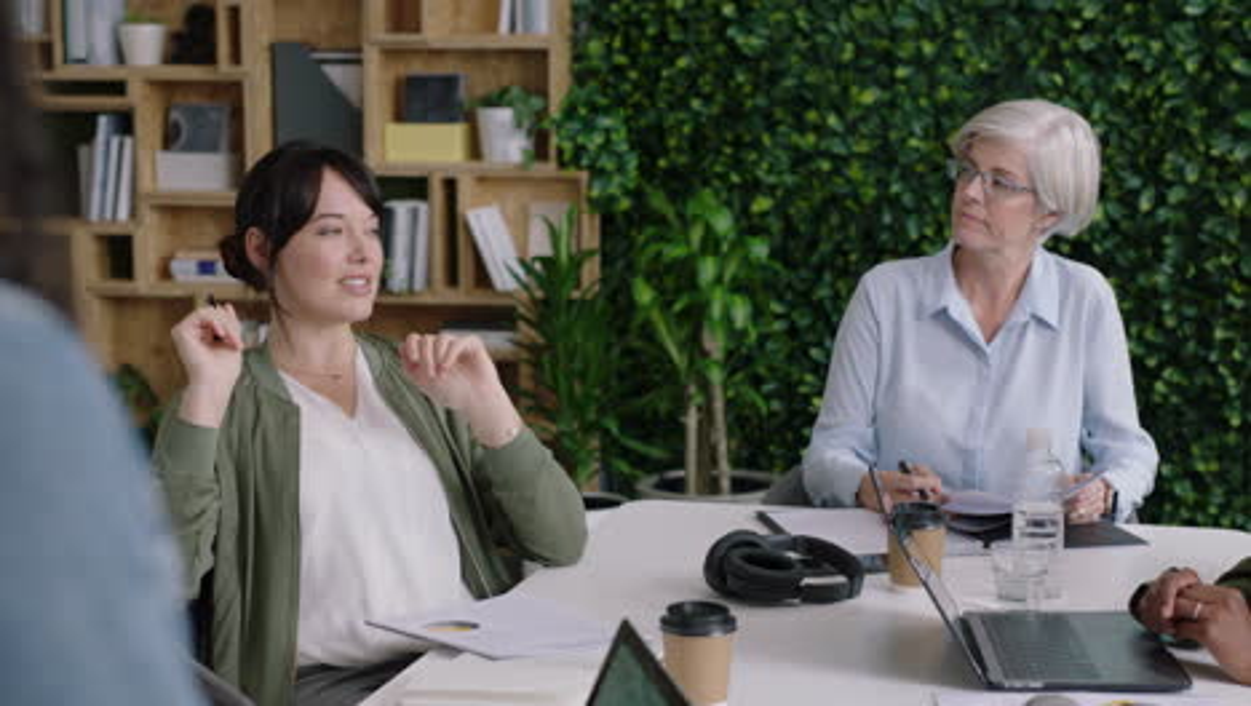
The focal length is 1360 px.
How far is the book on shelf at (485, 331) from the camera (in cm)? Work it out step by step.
Edges: (440, 331), (516, 331)
Real span: about 23.9 cm
Apparent span = 516 - 440 = 76 px
Distance = focal length * real span / apparent span = 1360 * 23.9 / 76 = 427.7 cm
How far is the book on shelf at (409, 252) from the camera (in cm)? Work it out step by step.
Edges: (407, 199), (406, 293)
Real span: about 29.5 cm
Apparent span = sqrt((407 - 406)^2 + (293 - 199)^2) = 94 px
Distance = focal length * real span / apparent span = 1360 * 29.5 / 94 = 426.8 cm
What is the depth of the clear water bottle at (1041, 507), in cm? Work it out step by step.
Edges: (1042, 428), (1035, 606)
Real span: about 25.0 cm
Apparent span = sqrt((1042 - 1035)^2 + (606 - 428)^2) = 178 px
Distance = focal length * real span / apparent span = 1360 * 25.0 / 178 = 191.0 cm
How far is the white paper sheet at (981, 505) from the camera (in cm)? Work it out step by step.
Edges: (944, 502), (1012, 507)
Real span: about 10.7 cm
Apparent span = sqrt((1012 - 944)^2 + (507 - 502)^2) = 68 px
Distance = focal length * real span / apparent span = 1360 * 10.7 / 68 = 214.0 cm
